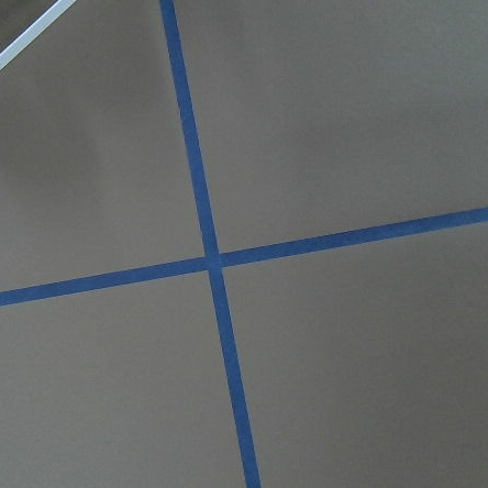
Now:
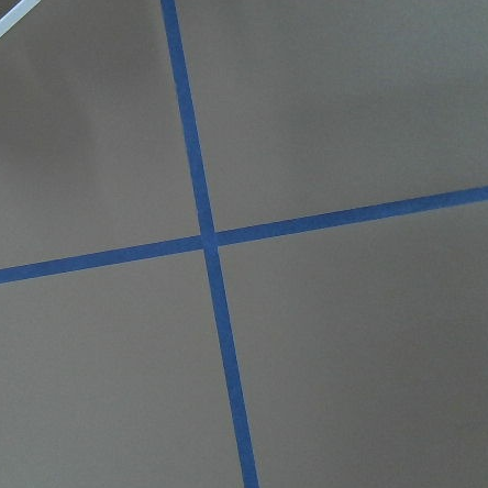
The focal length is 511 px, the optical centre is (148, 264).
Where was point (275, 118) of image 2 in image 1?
[277, 141]
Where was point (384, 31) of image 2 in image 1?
[384, 55]
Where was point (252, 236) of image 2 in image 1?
[256, 257]
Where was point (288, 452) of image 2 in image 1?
[293, 471]
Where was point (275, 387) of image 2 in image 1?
[280, 407]
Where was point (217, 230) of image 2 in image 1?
[221, 251]
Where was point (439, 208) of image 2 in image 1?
[440, 228]
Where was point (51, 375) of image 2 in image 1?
[58, 395]
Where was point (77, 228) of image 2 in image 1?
[83, 249]
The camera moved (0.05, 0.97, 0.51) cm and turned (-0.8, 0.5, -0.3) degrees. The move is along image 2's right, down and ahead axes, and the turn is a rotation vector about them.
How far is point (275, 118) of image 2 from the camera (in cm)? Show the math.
In image 1: (277, 141)
Lens distortion: small
Corrected for the turn = (277, 141) rotated by (0.8, -0.5, 0.3) degrees = (273, 134)
Shift in y = 134 - 118 = 16 px
Pixels from centre = 134 - 264 = -130 px
Depth = (focal length · move down - pixels from centre · move ahead) / shift = (511 · 0.97 - (-130) · 0.51) / 16 = (495.67 - (-66.3)) / 16 = 561.97 / 16 = 35.1 cm
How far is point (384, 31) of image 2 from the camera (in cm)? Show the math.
In image 1: (384, 55)
Lens distortion: small
Corrected for the turn = (384, 55) rotated by (0.8, -0.5, 0.3) degrees = (381, 49)
Shift in y = 49 - 31 = 18 px
Pixels from centre = 49 - 264 = -215 px
Depth = (focal length · move down - pixels from centre · move ahead) / shift = (511 · 0.97 - (-215) · 0.51) / 18 = (495.67 - (-109.65)) / 18 = 605.32 / 18 = 33.6 cm
